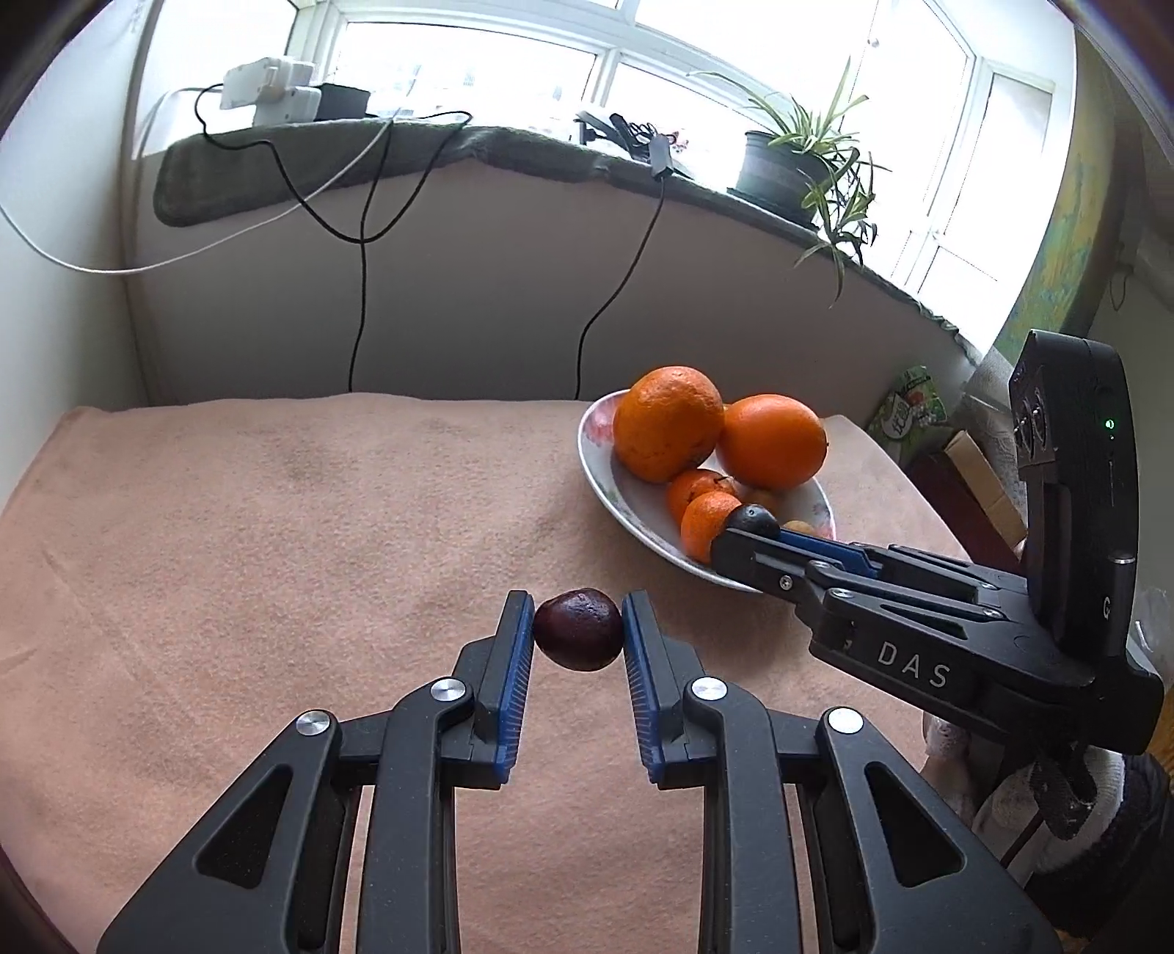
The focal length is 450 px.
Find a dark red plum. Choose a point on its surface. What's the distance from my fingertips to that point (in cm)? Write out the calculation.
Where the fingertips would meet: pixel (577, 605), depth ≈ 13.1 cm
Dark red plum: pixel (578, 630), depth ≈ 11.0 cm
Ahead = object depth − fingertip depth = 11.0 − 13.1 = -2.1 cm
Right of the fingertips ≈ 0.0 cm
Down from the fingertips ≈ 0.1 cm
Straight-line distance = √(ahead² + right² + down²) = √((-2.1)² + 0.0² + 0.1²) = 2.1 cm
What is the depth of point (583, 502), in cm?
26.6
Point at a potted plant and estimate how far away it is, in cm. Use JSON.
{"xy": [800, 162], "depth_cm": 41.0}
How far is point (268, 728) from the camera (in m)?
0.13
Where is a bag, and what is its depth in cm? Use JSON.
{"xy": [910, 404], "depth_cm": 71.4}
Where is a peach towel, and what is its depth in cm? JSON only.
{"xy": [257, 529], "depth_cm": 18.8}
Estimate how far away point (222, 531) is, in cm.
17.9
